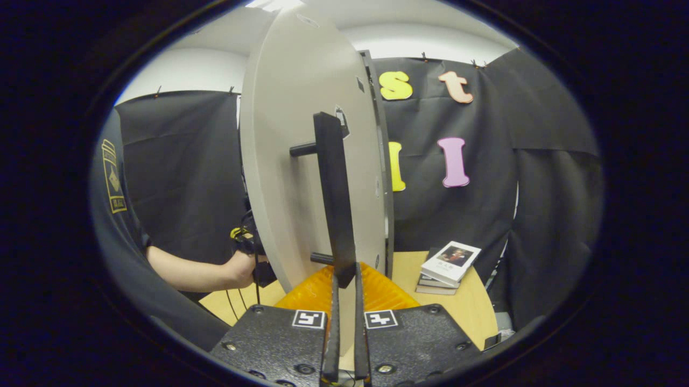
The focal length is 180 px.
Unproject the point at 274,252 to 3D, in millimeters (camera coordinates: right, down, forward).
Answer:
(-48, 42, 103)

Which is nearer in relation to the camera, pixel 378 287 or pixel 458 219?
pixel 378 287

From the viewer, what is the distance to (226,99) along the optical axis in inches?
29.69

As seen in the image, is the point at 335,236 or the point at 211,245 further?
the point at 211,245

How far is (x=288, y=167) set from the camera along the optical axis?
0.112 meters

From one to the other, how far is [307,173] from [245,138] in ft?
0.191

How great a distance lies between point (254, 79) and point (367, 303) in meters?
0.172

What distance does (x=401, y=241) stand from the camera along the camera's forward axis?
889 mm

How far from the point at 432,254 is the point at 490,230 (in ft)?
1.554

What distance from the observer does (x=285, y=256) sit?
10.8cm

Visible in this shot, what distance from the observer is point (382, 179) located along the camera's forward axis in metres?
0.397

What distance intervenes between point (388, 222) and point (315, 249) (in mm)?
315

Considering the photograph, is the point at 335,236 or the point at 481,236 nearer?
the point at 335,236

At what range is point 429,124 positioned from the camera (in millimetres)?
724

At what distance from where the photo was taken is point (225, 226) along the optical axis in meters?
0.807

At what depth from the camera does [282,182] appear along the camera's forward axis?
0.357 ft

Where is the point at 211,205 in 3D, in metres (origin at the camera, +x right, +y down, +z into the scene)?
(-0.754, 0.047, 0.750)

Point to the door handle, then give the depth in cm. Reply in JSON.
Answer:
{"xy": [335, 199], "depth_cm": 10.5}
